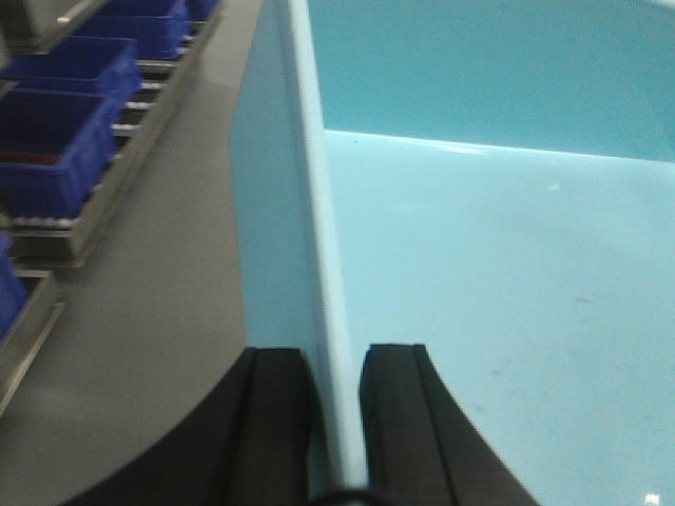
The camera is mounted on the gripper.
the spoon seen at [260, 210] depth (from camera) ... No spoon in view.
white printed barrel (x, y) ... Not in frame.
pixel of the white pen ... Not found.
